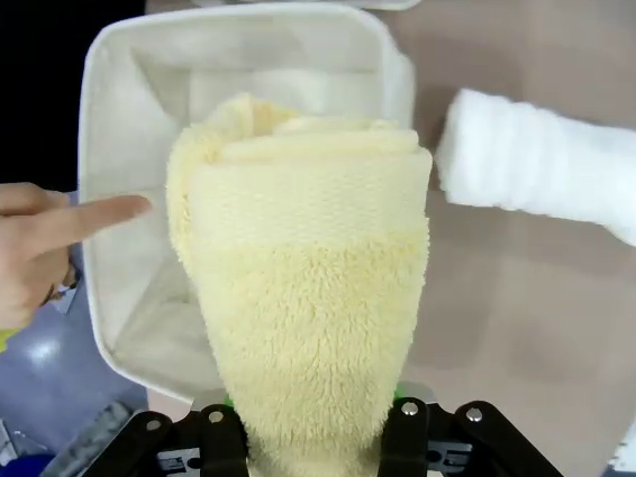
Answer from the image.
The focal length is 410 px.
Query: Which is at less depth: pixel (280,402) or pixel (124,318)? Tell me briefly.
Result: Closer: pixel (280,402)
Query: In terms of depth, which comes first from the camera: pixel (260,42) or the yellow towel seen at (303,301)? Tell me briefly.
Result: The yellow towel seen at (303,301).
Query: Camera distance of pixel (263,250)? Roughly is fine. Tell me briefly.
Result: About 86 millimetres from the camera.
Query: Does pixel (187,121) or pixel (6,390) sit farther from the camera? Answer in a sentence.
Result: Pixel (6,390) sits farther back.
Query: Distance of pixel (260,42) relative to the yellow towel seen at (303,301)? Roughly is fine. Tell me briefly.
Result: Close to 233 millimetres.
